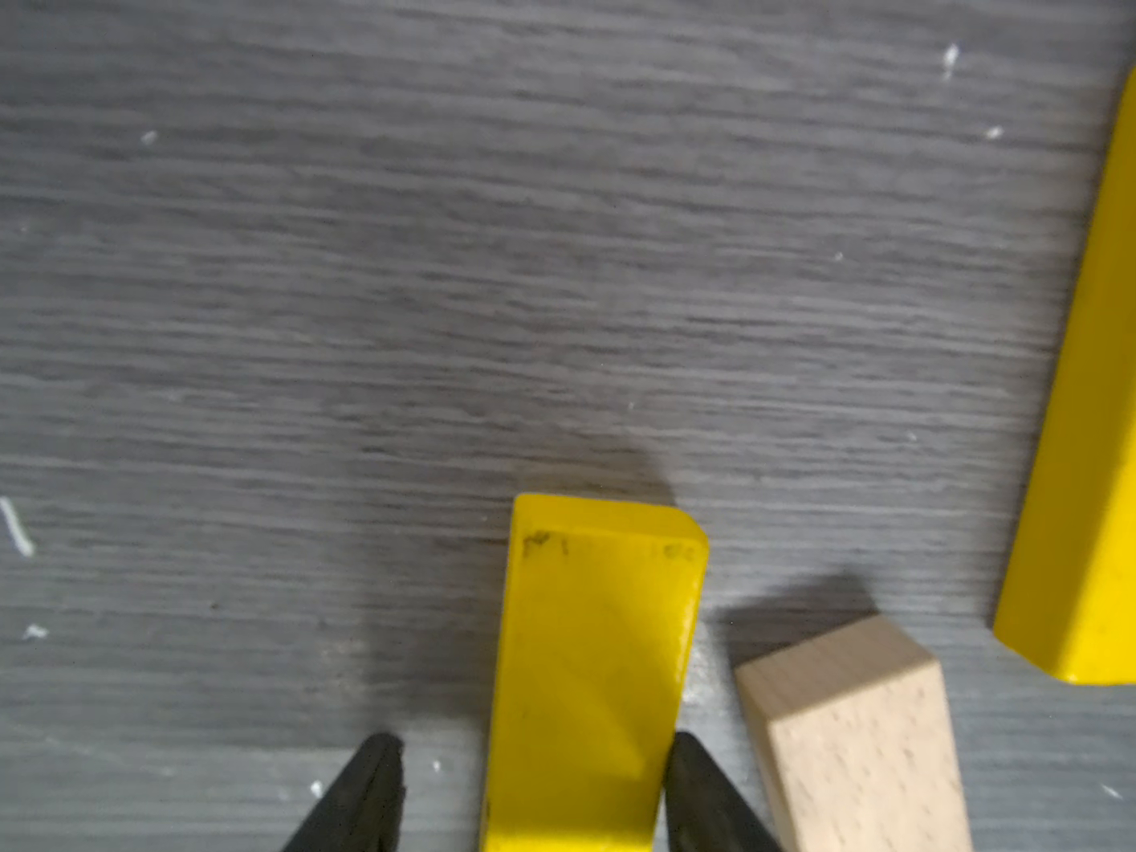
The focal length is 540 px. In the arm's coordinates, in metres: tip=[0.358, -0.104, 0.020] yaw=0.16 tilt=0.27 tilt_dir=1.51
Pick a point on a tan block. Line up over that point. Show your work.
Tan block: pixel (861, 792)
Spot straight below the gripper: (519, 767)
Gap right in the image ≈ 0.053 m
Gap up in the image ≈ 0.004 m
Image right, in the arm's axes = (cos(yaw), sin(yaw)) = (cos(0.16), sin(0.16)) = (0.987, 0.159)
Image up, in the arm's axes = (-sin(yaw), cos(yaw)) = (-0.159, 0.987)
Move = gap right × image right + gap up × image up = 0.053 × (0.987, 0.159) + 0.004 × (-0.159, 0.987) = (0.052, 0.012) m
Goal = tip + move = (0.358, -0.104) + (0.052, 0.012) = (0.410, -0.092) m
Distance to move = √(0.052² + 0.012²) = 0.053 m
Already lined up (within 0.02 m)? 0.053 ≥ 0.02, so no
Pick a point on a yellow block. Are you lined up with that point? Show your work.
Yellow block: pixel (585, 711)
Spot straight below the gripper: (519, 767)
Gap right in the image ≈ 0.009 m
Gap up in the image ≈ 0.021 m
Image right, in the arm's axes = (cos(yaw), sin(yaw)) = (cos(0.16), sin(0.16)) = (0.987, 0.159)
Image up, in the arm's axes = (-sin(yaw), cos(yaw)) = (-0.159, 0.987)
Move = gap right × image right + gap up × image up = 0.009 × (0.987, 0.159) + 0.021 × (-0.159, 0.987) = (0.006, 0.022) m
Goal = tip + move = (0.358, -0.104) + (0.006, 0.022) = (0.364, -0.082) m
Distance to move = √(0.006² + 0.022²) = 0.023 m
Lined up (within 0.02 m)? 0.023 ≥ 0.02, so no
